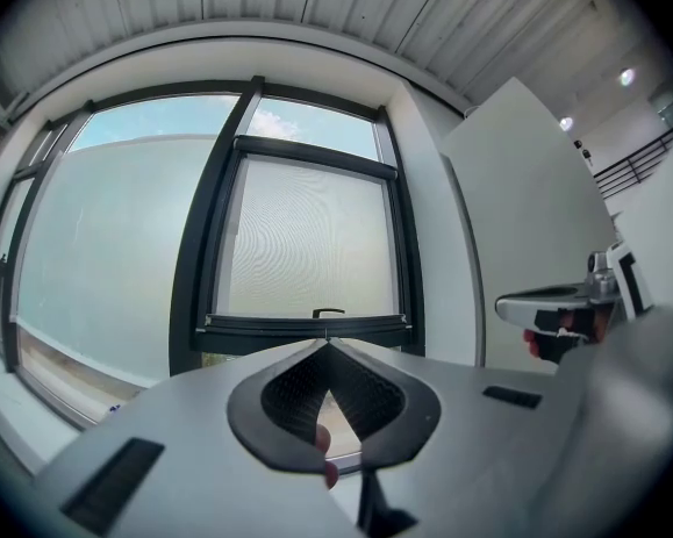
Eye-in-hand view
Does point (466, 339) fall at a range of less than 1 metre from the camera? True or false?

true

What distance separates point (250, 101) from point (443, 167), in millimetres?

approx. 1032 millimetres

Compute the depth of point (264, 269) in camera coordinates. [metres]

approx. 0.652 metres

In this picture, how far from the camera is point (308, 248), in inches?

approx. 28.7 inches

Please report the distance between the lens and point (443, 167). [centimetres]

approx. 62.9 centimetres

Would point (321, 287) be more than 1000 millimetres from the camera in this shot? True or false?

false

